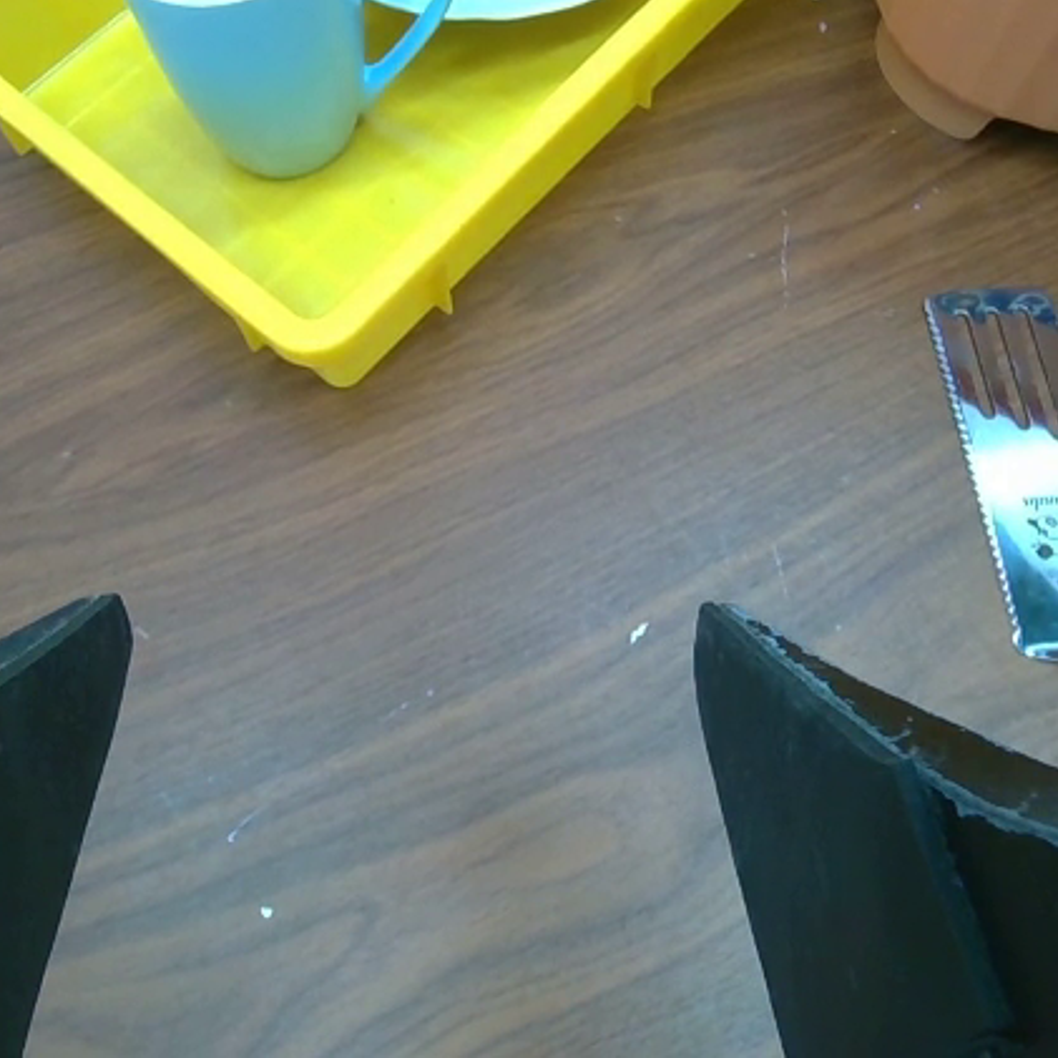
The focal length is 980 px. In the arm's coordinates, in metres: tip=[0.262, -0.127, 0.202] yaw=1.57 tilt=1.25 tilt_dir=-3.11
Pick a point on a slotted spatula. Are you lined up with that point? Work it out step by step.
Slotted spatula: at (1051, 511)
Where the gripper would land if it went straight down: (481, 765)
Error right in the image ~ 0.200 m
Error up in the image ~ 0.081 m
Image right, in the arm's axes = (cos(yaw), sin(yaw)) = (cos(1.57), sin(1.57)) = (0.001, 1.000)
Image up, in the arm's axes = (-sin(yaw), cos(yaw)) = (-1.000, 0.001)
Move = error right * image right + error up * image up = 0.200 * (0.001, 1.000) + 0.081 * (-1.000, 0.001) = (-0.081, 0.200) m
Goal = tip + move = (0.262, -0.127) + (-0.081, 0.200) = (0.181, 0.073) m
Length of the move = sqrt((-0.081)**2 + 0.200**2) = 0.216 m
Lined up (within 0.02 m)? 0.216 >= 0.02, so no
